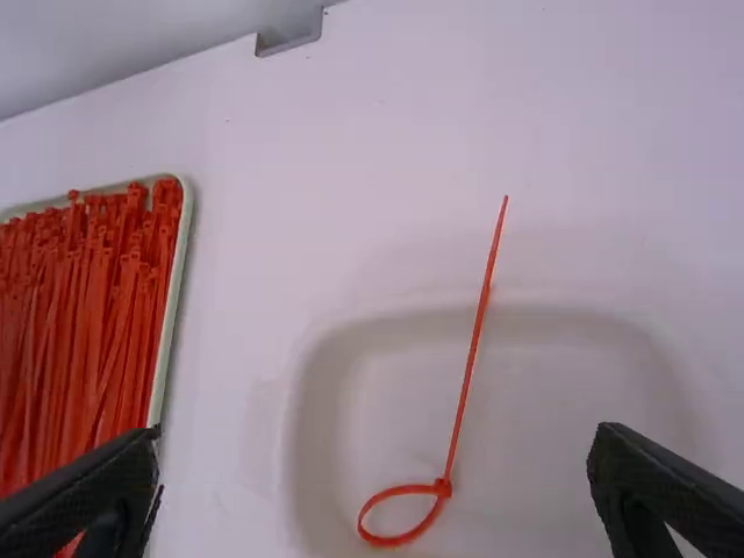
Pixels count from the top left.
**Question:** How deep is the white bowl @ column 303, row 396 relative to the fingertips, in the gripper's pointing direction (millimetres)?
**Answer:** 122 mm

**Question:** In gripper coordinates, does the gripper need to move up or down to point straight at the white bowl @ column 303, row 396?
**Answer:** down

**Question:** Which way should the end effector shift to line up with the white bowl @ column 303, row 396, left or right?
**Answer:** left

